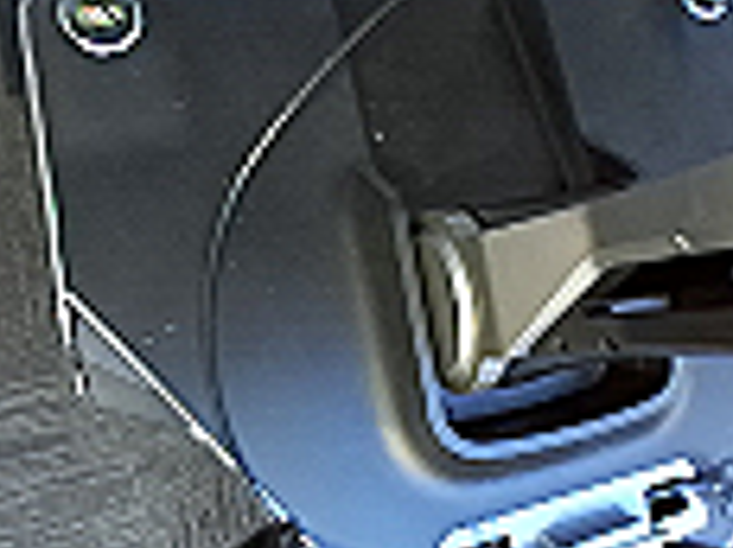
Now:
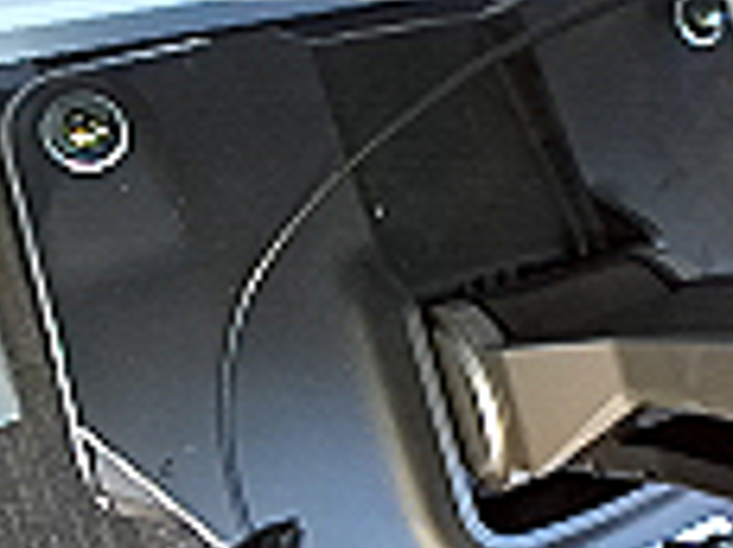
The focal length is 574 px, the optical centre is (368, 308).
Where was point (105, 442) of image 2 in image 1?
[91, 308]
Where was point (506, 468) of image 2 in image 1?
[476, 362]
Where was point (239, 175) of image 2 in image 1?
[245, 76]
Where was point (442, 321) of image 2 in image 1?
[428, 222]
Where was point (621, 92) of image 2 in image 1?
[622, 50]
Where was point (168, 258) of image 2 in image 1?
[169, 144]
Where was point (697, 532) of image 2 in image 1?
[659, 472]
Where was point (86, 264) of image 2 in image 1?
[88, 139]
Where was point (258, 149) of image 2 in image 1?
[266, 55]
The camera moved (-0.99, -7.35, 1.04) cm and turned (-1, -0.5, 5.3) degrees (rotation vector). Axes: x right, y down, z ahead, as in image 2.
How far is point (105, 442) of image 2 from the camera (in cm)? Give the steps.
In image 1: (91, 308)
Lens distortion: small
Corrected for the turn = (91, 308) rotated by (1, 0.5, -5.3) degrees = (98, 323)
Parallax in y = 323 − 442 = -119 px
Pixels from centre = 323 − 308 = 15 px
Depth = (focal length × move down − pixels from centre × move ahead) / parallax = (574 × (-7.35) − 15 × 1.04) / (-119) = (-4218.9 − 15.6) / (-119) = -4234.5 / (-119) = 35.6 cm
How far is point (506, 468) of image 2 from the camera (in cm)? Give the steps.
In image 1: (476, 362)
Lens distortion: small
Corrected for the turn = (476, 362) rotated by (1, 0.5, -5.3) degrees = (485, 342)
Parallax in y = 342 − 468 = -126 px
Pixels from centre = 342 − 308 = 34 px
Depth = (focal length × move down − pixels from centre × move ahead) / parallax = (574 × (-7.35) − 34 × 1.04) / (-126) = (-4218.9 − 35.36) / (-126) = -4254.26 / (-126) = 33.8 cm
